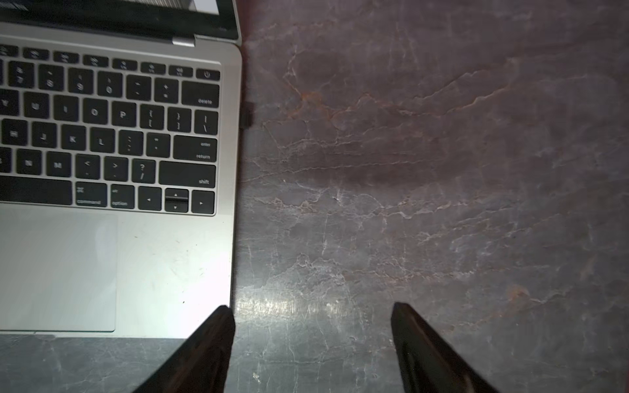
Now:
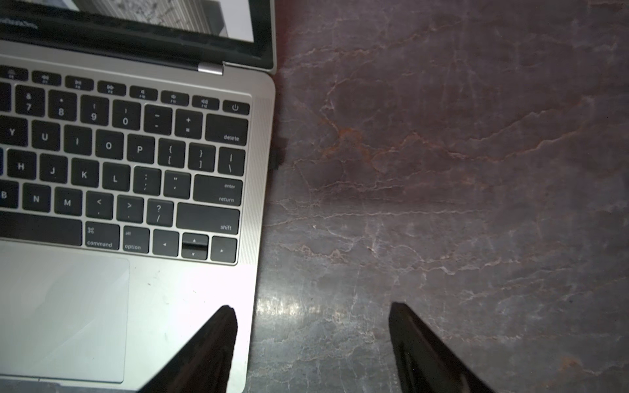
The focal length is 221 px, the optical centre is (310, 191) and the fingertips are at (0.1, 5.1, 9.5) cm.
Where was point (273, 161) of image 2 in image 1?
[243, 122]
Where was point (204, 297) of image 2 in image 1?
[187, 246]
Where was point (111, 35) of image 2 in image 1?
[93, 14]
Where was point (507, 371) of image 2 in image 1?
[464, 304]
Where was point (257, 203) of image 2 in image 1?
[231, 158]
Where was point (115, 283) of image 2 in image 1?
[104, 237]
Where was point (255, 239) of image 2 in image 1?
[231, 191]
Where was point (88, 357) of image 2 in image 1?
[82, 310]
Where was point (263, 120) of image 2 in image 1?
[232, 85]
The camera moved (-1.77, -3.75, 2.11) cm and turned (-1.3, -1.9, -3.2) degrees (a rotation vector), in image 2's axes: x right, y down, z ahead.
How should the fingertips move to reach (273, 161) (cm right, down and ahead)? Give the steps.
Match in image 1: (243, 122)
Lens distortion: small
Without the rotation = (243, 122) rotated by (1.3, 1.9, 3.2) degrees = (255, 114)
Shift in y = 114 - 161 = -47 px
Pixels from centre = 114 - 191 = -77 px
Depth = (focal length * move down - pixels from centre * move ahead) / shift = (221 * (-3.75) - (-77) * 2.11) / (-47) = (-828.75 - (-162.47)) / (-47) = -666.28 / (-47) = 14.2 cm
Right of the camera = (x - centre x) * depth / focal length = (273 - 310) * 14.2 / 221 = -2.4 cm
Down from the camera = (y - centre y) * depth / focal length = (161 - 191) * 14.2 / 221 = -1.9 cm
Offset = (right, down, depth) - fingertips = (-2.4, -1.9, 14.2) - (0.1, 5.1, 9.5) = (-2.5, -7.0, 4.7) cm
Between the fingers? no
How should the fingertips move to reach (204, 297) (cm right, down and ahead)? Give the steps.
Match in image 1: (187, 246)
Lens distortion: small
Without the rotation = (187, 246) rotated by (1.3, 1.9, 3.2) degrees = (194, 233)
Shift in y = 233 - 297 = -64 px
Pixels from centre = 233 - 191 = 42 px
Depth = (focal length * move down - pixels from centre * move ahead) / shift = (221 * (-3.75) - 42 * 2.11) / (-64) = (-828.75 - 88.62) / (-64) = -917.37 / (-64) = 14.3 cm
Right of the camera ~ -6.9 cm
Down from the camera ~ 6.4 cm
Offset = (right, down, depth) - fingertips = (-6.9, 6.4, 14.3) - (0.1, 5.1, 9.5) = (-7.0, 1.3, 4.8) cm
Between the fingers? no
